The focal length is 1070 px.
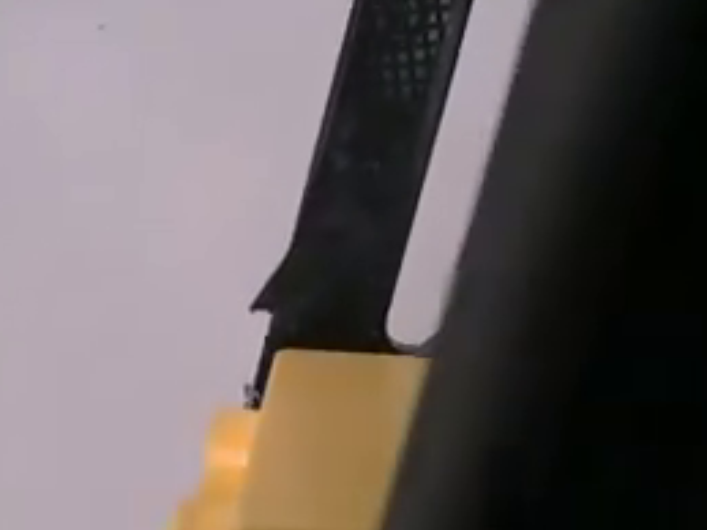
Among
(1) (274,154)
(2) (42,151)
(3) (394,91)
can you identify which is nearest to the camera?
(3) (394,91)

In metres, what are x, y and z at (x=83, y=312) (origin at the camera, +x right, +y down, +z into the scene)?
(-0.078, 0.014, 0.305)

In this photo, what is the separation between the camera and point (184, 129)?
1.089 ft

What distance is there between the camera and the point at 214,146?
0.325 m

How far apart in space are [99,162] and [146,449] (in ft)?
0.339

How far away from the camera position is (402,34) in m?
0.092

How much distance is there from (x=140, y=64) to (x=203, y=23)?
25 millimetres

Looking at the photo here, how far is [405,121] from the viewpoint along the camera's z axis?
94 millimetres

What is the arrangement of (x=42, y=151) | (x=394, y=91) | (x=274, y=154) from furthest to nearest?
(x=42, y=151), (x=274, y=154), (x=394, y=91)

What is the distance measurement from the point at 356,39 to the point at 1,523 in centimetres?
22.4

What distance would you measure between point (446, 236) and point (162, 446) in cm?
9.2

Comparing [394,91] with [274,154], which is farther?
[274,154]

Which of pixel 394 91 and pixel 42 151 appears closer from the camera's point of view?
pixel 394 91

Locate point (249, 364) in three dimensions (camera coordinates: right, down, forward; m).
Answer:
(-0.027, 0.026, 0.280)

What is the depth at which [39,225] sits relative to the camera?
329mm

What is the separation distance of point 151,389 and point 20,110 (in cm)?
12.8

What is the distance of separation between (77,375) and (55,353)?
0.038 ft

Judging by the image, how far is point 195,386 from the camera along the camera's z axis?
0.924 feet

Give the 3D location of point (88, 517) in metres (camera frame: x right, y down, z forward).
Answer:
(-0.068, 0.064, 0.270)

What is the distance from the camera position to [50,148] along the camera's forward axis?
34.5 centimetres

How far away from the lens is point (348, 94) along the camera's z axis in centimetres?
9.2

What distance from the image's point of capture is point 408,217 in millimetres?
96
